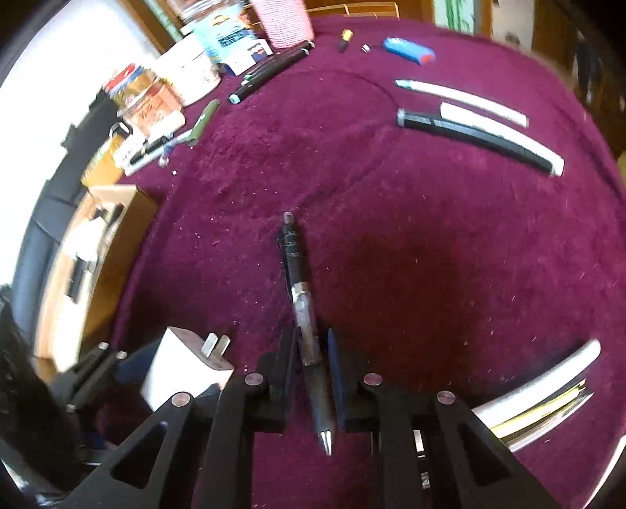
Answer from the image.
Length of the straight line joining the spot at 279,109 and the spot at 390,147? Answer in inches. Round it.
5 inches

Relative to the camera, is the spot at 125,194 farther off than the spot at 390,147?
yes

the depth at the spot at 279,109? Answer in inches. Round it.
8 inches

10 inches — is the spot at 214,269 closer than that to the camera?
yes

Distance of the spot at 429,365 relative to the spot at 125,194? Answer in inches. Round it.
12 inches

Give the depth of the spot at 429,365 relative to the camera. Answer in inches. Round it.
4 inches

